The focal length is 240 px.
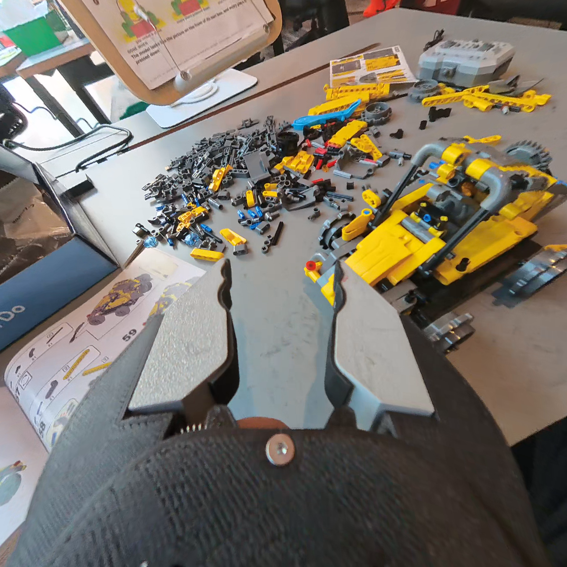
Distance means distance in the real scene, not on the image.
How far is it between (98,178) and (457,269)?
1.723 ft

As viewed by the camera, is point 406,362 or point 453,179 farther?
point 453,179

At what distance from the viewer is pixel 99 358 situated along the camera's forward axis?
0.673 feet

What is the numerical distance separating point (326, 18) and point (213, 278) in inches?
98.43

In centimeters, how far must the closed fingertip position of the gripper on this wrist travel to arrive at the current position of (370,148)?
22.2

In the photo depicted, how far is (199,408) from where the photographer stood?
0.066 m

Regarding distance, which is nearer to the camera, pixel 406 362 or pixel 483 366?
pixel 406 362

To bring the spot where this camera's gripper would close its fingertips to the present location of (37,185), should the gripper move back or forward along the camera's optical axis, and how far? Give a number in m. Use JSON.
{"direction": "forward", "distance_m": 0.137}

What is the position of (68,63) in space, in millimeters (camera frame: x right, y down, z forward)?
(-1090, -1114, 1207)

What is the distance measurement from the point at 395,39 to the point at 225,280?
65.3 centimetres

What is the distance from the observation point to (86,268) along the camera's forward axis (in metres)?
0.252

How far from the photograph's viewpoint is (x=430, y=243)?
0.147m

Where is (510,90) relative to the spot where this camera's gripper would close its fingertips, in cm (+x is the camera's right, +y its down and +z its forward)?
(27.0, -21.4, 13.0)

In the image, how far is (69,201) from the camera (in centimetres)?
31.3

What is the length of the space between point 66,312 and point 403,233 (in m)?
0.333

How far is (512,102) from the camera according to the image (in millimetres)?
281

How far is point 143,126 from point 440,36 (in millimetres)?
584

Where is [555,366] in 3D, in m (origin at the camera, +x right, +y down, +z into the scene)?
(0.167, 0.051, 0.147)

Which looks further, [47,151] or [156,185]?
[47,151]

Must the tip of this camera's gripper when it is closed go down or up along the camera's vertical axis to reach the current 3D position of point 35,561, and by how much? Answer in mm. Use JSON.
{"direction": "down", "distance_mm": 61}

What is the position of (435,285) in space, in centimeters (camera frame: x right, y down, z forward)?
(10.3, 0.1, 16.0)

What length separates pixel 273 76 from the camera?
19.55 inches

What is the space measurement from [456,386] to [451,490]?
1.15 inches

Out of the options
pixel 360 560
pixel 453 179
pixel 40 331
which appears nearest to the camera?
pixel 360 560

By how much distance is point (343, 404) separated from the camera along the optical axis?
7.2 cm

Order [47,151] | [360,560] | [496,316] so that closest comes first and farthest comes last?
[360,560] < [496,316] < [47,151]

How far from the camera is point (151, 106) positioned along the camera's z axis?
1.755ft
